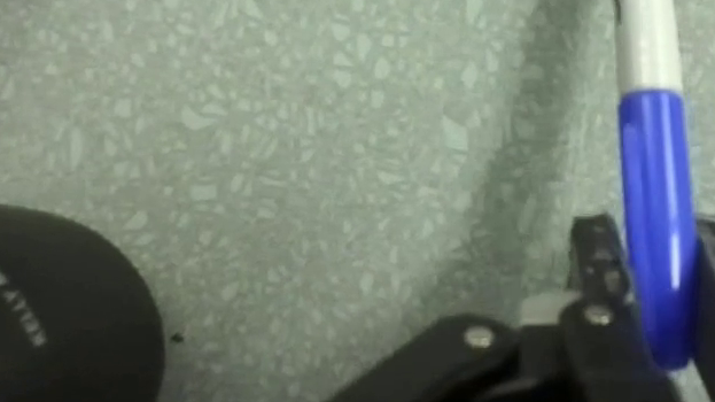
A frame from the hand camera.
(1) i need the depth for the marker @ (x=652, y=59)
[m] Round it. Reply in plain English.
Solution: The marker @ (x=652, y=59) appears at a camera distance of 0.16 metres.
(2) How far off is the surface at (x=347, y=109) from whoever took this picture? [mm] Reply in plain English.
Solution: The surface at (x=347, y=109) sits 202 millimetres from the camera.
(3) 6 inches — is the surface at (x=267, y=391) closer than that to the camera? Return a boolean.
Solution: False
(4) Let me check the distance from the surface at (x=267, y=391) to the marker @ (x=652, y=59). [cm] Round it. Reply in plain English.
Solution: The distance of the surface at (x=267, y=391) from the marker @ (x=652, y=59) is about 12 centimetres.
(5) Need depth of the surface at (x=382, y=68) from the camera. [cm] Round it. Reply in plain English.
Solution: The camera sees the surface at (x=382, y=68) at a depth of 20 centimetres.
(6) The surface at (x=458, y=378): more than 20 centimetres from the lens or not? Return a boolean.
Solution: False
